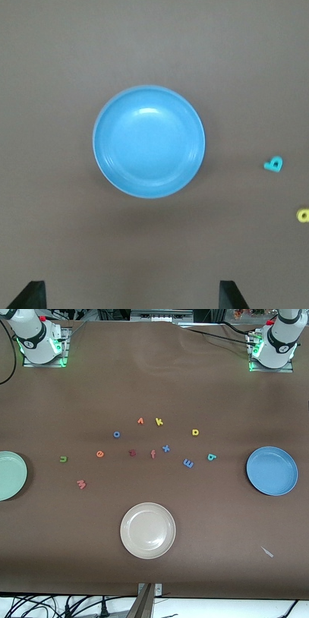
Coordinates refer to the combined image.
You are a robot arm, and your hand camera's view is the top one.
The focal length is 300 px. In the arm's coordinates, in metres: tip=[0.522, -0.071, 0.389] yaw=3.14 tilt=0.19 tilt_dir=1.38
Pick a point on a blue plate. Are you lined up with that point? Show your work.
Blue plate: at (149, 141)
Going straight down, the gripper lands at: (153, 151)
Offset right in the image ≈ -0.007 m
Offset up in the image ≈ 0.019 m
Image right, in the arm's axes = (cos(yaw), sin(yaw)) = (cos(3.14), sin(3.14)) = (-1.000, 0.002)
Image up, in the arm's axes = (-sin(yaw), cos(yaw)) = (-0.002, -1.000)
Move = offset right * image right + offset up * image up = -0.007 * (-1.000, 0.002) + 0.019 * (-0.002, -1.000) = (0.007, -0.019) m
Goal = tip + move = (0.522, -0.071) + (0.007, -0.019) = (0.529, -0.090) m
Distance to move = sqrt(0.007^2 + (-0.019)^2) = 0.02025 m
Lined up (within 0.02 m)? 0.02025 >= 0.02, so no
